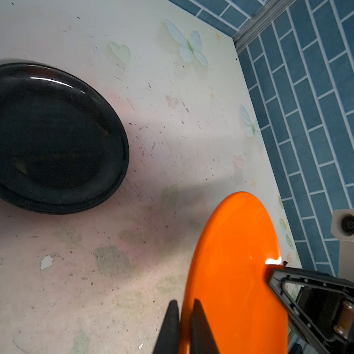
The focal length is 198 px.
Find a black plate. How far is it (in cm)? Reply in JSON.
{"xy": [39, 138], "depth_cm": 20.5}
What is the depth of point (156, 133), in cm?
31.3
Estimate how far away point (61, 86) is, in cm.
22.0
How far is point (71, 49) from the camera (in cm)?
25.4
